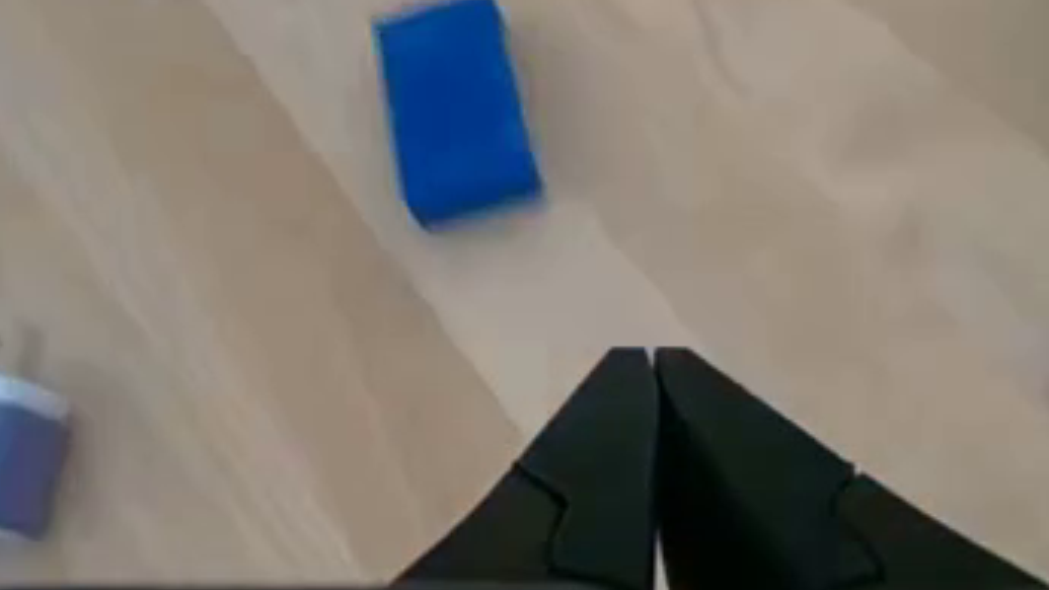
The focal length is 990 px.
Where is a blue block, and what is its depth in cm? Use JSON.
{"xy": [469, 171], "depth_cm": 24.8}
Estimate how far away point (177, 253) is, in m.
0.272
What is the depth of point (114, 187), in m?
0.286
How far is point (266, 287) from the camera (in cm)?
26.2
